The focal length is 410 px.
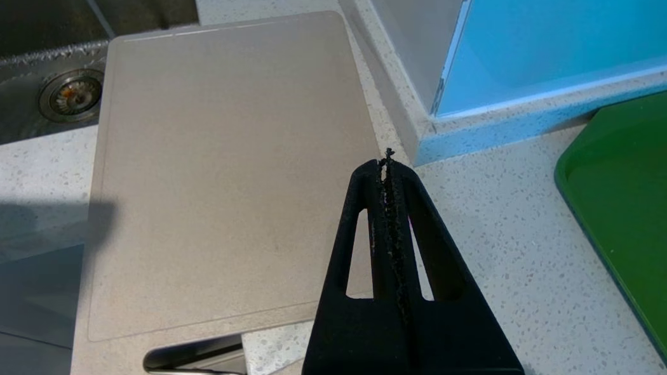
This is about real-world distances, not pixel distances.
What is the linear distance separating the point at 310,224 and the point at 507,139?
0.198 meters

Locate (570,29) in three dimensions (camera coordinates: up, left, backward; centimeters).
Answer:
(11.1, -16.6, -28.1)

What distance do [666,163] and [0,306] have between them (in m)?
0.696

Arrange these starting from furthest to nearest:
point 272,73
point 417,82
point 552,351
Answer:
1. point 272,73
2. point 417,82
3. point 552,351

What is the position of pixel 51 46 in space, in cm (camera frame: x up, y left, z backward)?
(24.7, 49.4, -72.6)

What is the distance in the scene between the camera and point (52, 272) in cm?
41.3

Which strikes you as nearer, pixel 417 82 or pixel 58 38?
pixel 417 82

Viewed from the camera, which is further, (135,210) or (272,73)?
(272,73)

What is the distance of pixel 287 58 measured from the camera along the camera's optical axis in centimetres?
42.5

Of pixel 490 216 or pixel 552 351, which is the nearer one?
pixel 552 351

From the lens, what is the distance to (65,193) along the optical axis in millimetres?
356

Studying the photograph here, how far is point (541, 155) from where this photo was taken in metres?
0.375

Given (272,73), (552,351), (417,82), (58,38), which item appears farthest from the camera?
(58,38)

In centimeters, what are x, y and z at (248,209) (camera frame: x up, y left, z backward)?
(-1.8, 7.0, -34.4)

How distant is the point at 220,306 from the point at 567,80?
0.336 m

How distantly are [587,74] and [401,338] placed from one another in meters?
0.355

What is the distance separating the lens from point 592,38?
29.6 centimetres

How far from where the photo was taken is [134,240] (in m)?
0.332

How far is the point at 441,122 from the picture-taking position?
33.4 cm

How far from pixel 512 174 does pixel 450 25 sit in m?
0.165

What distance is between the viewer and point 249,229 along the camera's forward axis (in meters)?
0.335

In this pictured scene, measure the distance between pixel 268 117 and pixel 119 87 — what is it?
0.155 m

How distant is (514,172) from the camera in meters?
0.365
